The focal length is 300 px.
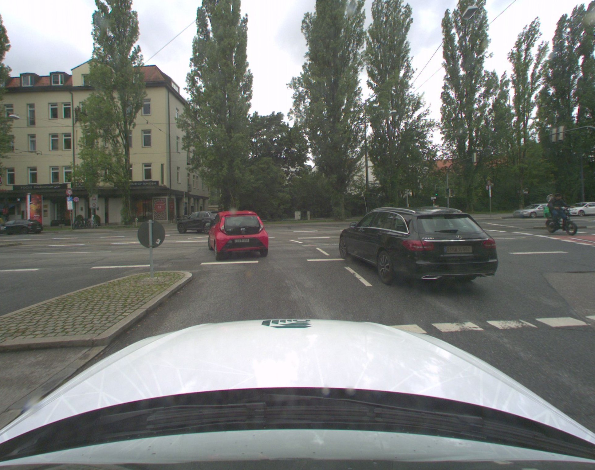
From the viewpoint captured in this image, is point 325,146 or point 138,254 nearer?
point 138,254

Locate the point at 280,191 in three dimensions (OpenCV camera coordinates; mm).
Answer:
(-2460, -6088, 41407)

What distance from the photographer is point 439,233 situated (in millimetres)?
4810

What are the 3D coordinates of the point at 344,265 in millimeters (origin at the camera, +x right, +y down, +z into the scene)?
(1189, 745, 7861)

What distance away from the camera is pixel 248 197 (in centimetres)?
3884

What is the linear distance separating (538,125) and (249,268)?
4623 centimetres

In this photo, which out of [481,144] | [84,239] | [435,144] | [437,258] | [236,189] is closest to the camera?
[437,258]

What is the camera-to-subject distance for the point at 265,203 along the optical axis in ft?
122

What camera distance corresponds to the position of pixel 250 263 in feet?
27.0

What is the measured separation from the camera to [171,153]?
38212 millimetres

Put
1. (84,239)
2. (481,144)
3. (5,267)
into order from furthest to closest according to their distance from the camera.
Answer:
(481,144) → (84,239) → (5,267)

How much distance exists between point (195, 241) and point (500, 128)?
36899 millimetres

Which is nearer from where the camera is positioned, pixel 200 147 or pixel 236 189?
pixel 200 147

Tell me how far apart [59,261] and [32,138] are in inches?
1593

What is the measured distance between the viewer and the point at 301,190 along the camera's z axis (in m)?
38.1

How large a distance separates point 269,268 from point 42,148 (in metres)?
45.2

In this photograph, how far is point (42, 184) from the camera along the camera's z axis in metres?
36.7

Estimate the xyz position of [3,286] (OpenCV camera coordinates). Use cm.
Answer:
(-659, 113, 647)

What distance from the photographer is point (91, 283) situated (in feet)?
21.5

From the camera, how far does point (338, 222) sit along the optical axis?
3019 cm

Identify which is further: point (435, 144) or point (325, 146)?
point (435, 144)

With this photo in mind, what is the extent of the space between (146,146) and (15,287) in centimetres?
3509

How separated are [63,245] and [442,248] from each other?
16.5 meters
